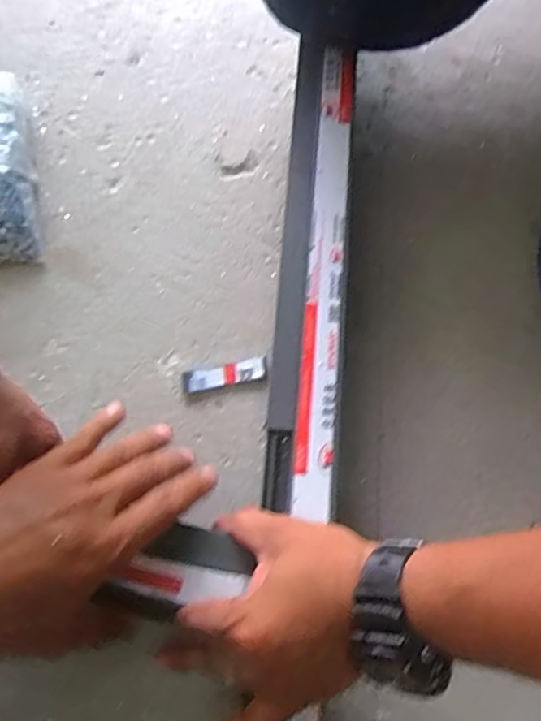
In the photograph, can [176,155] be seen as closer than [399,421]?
No

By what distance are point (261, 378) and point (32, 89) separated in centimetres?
35.1

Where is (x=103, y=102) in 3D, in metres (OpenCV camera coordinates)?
(-0.155, -0.239, 0.536)

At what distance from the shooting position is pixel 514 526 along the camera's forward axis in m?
0.425

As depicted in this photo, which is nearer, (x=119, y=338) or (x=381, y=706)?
(x=381, y=706)

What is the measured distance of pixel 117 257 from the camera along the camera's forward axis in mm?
488

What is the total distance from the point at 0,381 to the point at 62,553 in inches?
4.45

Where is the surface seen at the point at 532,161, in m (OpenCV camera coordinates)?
(0.239, -0.181, 0.528)

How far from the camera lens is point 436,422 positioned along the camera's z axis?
1.485 feet

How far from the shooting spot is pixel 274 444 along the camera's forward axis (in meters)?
0.439

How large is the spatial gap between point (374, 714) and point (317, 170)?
0.394m

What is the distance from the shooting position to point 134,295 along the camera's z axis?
1.572ft

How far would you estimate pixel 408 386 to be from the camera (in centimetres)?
46.4

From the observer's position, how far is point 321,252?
0.431 meters

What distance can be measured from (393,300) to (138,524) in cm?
28.1

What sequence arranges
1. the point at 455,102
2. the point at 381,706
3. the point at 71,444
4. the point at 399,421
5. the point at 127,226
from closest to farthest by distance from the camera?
the point at 71,444, the point at 381,706, the point at 399,421, the point at 127,226, the point at 455,102

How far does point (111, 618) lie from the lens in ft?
1.160

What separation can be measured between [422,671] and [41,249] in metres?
0.415

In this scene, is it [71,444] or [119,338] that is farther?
[119,338]

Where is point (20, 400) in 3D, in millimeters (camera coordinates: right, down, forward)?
(-153, 25, 355)

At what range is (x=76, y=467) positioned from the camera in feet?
1.114

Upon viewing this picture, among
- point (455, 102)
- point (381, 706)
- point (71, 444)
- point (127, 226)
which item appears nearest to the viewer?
point (71, 444)

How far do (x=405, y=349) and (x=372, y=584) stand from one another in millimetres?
227
